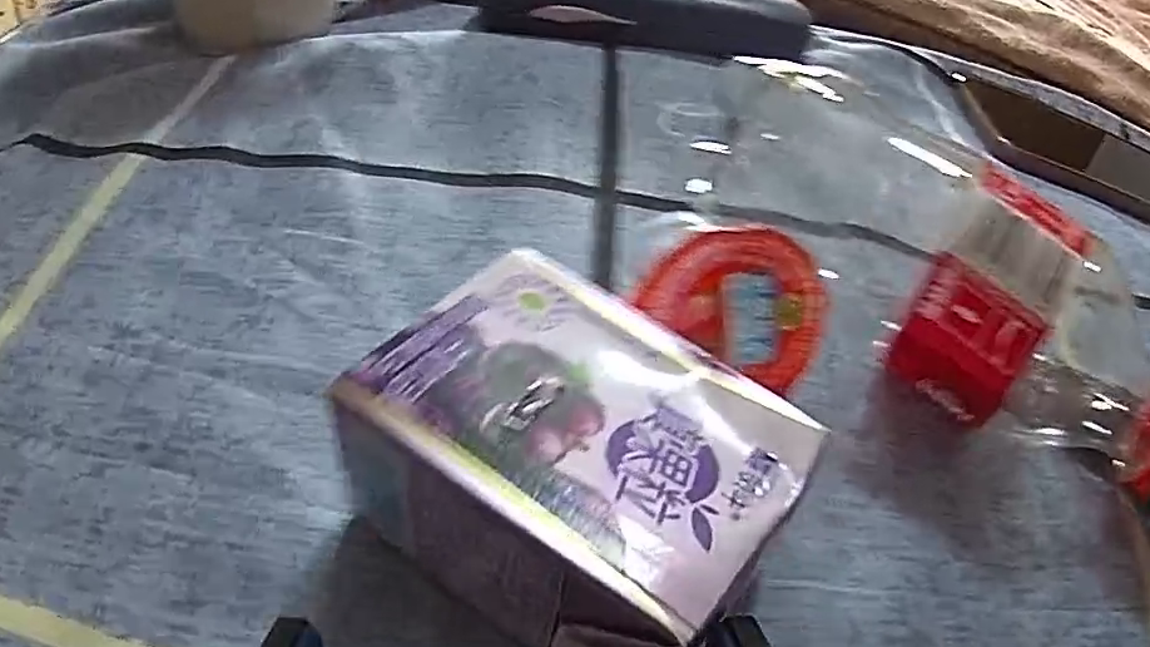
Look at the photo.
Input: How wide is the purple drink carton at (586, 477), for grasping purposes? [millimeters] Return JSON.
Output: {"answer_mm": 69}
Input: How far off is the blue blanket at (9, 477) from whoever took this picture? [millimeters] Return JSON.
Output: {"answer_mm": 147}
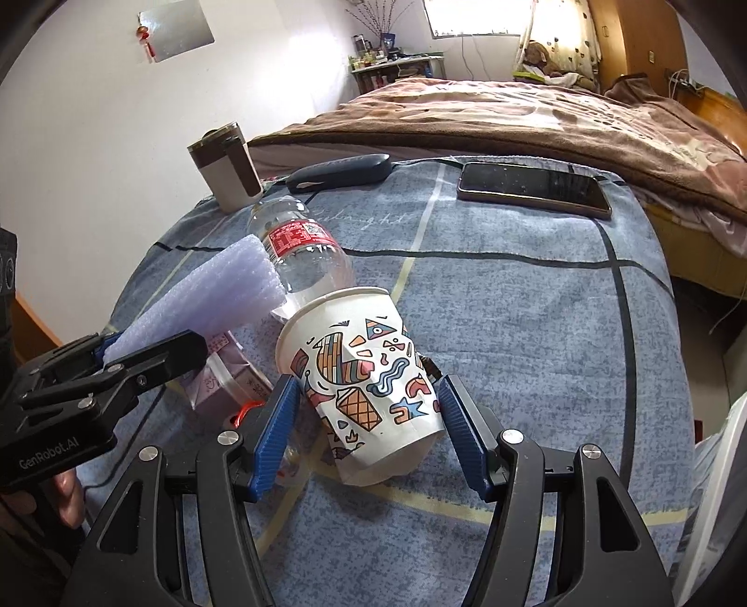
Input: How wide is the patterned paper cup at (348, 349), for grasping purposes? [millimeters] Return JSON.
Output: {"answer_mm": 47}
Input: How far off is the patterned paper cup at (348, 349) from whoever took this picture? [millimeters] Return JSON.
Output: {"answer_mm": 113}
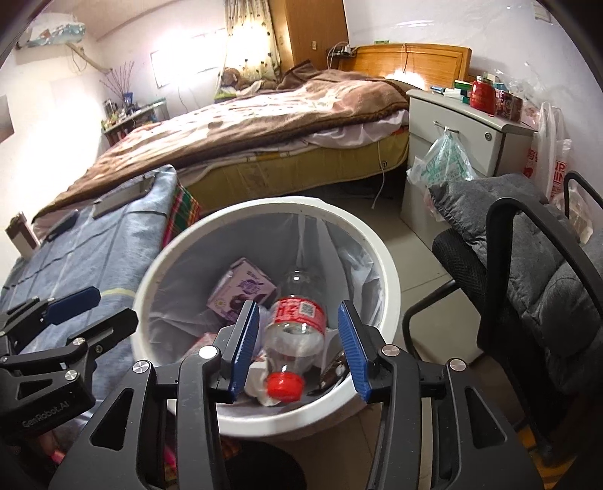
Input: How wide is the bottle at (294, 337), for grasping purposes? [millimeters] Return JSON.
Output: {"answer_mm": 54}
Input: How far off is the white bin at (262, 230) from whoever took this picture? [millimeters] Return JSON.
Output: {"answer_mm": 276}
